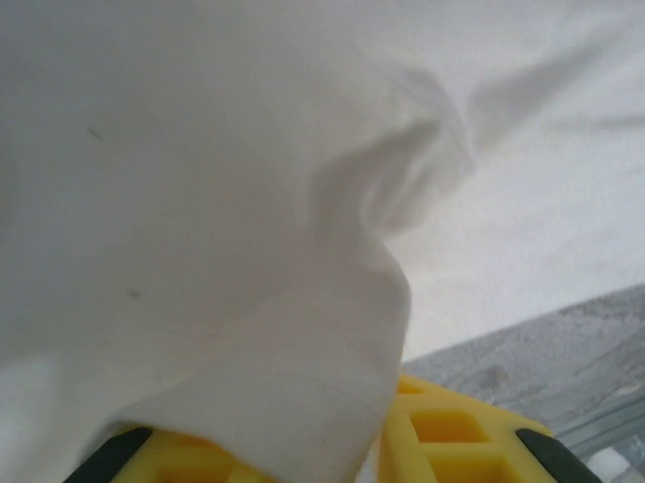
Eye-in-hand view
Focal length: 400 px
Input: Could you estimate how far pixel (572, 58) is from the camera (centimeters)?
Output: 9.9
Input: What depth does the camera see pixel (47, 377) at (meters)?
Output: 0.090
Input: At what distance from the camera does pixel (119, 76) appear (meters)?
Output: 0.068
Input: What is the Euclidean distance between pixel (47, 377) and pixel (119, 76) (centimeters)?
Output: 7.0
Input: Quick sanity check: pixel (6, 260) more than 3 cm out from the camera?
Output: yes
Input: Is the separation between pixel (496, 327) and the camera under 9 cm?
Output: no
